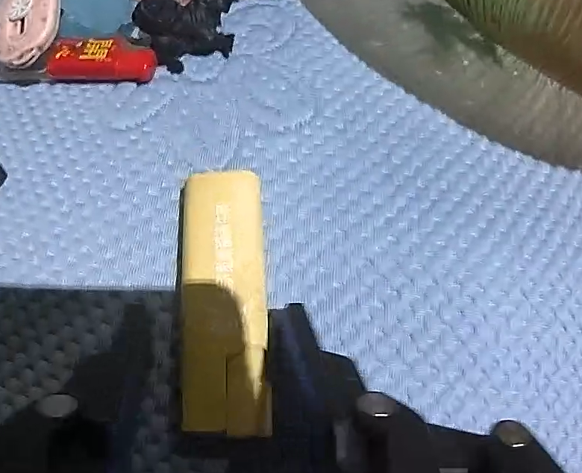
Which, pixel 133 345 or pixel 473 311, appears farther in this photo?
pixel 473 311

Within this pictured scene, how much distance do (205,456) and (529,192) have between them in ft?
0.447

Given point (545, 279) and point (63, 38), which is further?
point (63, 38)

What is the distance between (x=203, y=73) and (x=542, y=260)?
143 mm

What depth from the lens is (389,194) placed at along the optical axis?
149mm

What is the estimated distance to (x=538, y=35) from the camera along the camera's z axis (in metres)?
0.127

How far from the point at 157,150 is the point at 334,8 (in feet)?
0.355

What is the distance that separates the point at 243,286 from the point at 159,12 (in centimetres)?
11.3

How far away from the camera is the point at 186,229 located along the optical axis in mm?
129

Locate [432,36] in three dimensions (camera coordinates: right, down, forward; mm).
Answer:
(67, -87, 186)

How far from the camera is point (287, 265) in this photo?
13.6cm

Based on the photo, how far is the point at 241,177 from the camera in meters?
0.138

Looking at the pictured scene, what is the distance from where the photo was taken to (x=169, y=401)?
0.381 feet

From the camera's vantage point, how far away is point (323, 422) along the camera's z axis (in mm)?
81

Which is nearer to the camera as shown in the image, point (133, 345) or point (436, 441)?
point (436, 441)

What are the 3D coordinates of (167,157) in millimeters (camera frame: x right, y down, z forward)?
(-42, -27, 152)

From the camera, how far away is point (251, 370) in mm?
113
